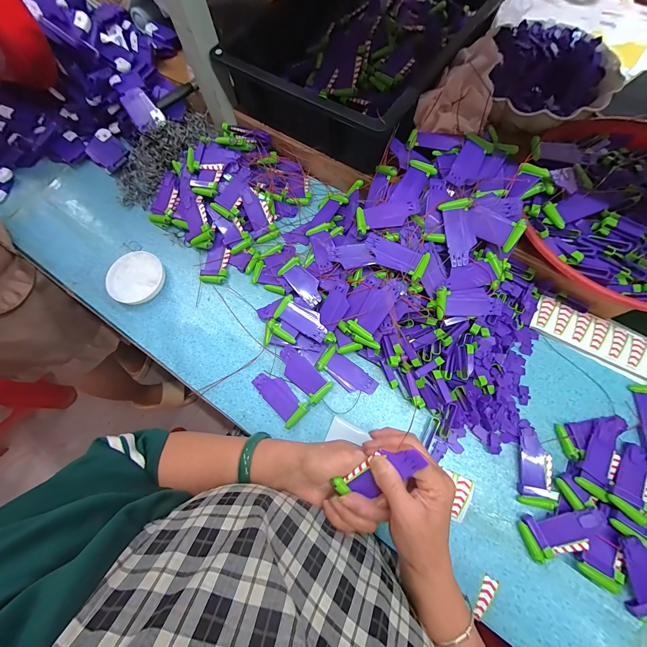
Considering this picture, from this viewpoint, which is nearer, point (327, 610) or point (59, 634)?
point (59, 634)

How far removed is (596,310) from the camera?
0.42m

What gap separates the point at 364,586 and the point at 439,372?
24.6 centimetres

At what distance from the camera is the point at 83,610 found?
166 mm

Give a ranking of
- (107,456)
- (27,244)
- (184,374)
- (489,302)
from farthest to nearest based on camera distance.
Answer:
(27,244)
(184,374)
(489,302)
(107,456)

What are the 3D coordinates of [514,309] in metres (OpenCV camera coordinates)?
(0.279, -0.020, 0.420)

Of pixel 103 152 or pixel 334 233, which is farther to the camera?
pixel 103 152

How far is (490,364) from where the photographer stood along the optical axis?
392mm

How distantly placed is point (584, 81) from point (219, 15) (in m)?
0.57

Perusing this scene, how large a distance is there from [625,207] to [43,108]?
1.03m

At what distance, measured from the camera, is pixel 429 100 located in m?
0.42

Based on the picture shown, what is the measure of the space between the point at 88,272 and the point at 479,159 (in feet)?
2.16

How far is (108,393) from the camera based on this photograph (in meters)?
0.96

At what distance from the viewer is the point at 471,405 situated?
383 millimetres

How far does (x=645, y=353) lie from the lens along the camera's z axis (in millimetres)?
396

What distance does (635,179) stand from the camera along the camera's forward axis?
15.91 inches

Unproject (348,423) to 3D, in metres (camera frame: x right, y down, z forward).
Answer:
(0.035, 0.140, 0.403)

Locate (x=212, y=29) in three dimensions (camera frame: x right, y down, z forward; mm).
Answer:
(-163, -431, 421)

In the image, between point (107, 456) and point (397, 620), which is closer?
point (397, 620)

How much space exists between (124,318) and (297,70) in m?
0.53

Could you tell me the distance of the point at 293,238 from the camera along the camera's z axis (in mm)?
500

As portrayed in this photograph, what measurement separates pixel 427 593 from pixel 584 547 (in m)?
0.23

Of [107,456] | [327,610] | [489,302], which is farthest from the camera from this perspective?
[489,302]
